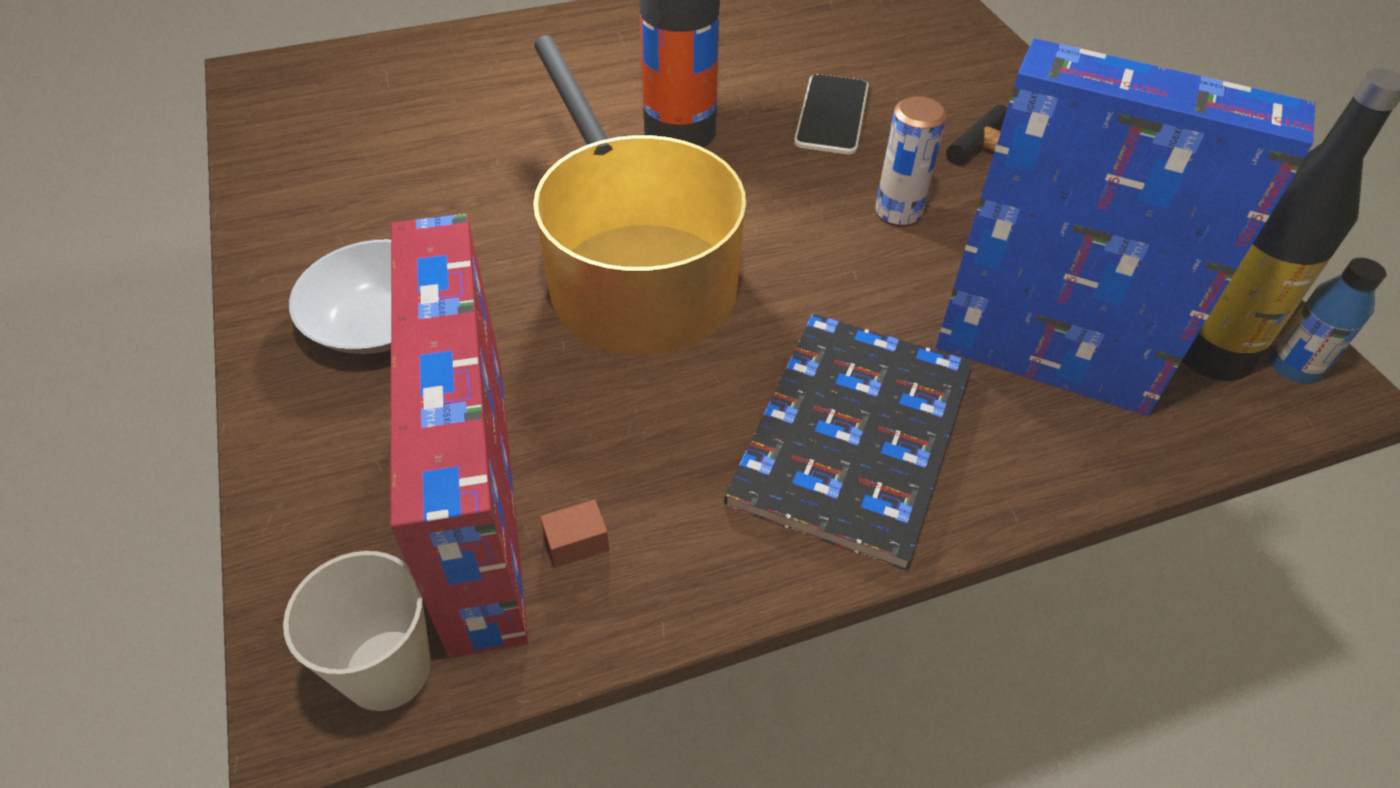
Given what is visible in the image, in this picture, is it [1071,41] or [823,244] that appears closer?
[823,244]

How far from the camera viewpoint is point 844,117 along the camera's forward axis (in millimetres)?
1170

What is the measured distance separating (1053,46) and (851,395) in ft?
1.092

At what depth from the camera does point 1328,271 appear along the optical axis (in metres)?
2.138

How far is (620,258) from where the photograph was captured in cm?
100.5

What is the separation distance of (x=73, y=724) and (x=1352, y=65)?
3412 mm

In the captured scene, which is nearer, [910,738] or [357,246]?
[357,246]

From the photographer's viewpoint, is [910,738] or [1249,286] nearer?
[1249,286]

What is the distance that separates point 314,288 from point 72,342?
1359 millimetres

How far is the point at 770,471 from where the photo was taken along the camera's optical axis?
815mm

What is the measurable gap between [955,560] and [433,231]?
500mm

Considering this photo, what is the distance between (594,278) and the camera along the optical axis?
85.0 cm

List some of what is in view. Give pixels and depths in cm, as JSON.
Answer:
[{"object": "phone", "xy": [832, 114], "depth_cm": 117.4}, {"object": "book", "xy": [852, 440], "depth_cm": 83.8}]

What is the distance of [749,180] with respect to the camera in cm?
110.0

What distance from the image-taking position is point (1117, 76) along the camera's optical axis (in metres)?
0.700

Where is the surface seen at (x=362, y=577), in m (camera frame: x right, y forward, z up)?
(-0.243, 0.681, -0.132)

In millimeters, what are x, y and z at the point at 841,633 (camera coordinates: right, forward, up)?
(233, 1553, -394)

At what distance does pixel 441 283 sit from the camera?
71.1cm
